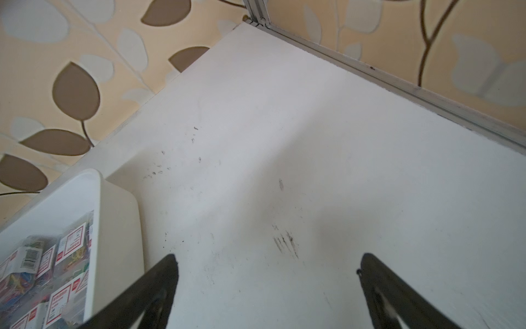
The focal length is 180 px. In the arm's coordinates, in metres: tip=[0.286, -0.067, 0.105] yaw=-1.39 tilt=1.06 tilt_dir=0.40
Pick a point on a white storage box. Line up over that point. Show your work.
White storage box: pixel (86, 193)
Going straight down, the gripper lands at: (305, 274)
Gap right in the image ≈ -0.322 m
Gap up in the image ≈ 0.103 m
Image right, in the arm's axes = (cos(yaw), sin(yaw)) = (cos(-1.39), sin(-1.39)) = (0.180, -0.984)
Image up, in the arm's axes = (-sin(yaw), cos(yaw)) = (0.984, 0.180)
Move = gap right * image right + gap up * image up = -0.322 * (0.180, -0.984) + 0.103 * (0.984, 0.180) = (0.043, 0.335) m
New position = tip + move = (0.286, -0.067) + (0.043, 0.335) = (0.329, 0.268) m
Distance to move = sqrt(0.043^2 + 0.335^2) = 0.338 m
Lined up before moving (within 0.02 m)? 0.338 >= 0.02, so no
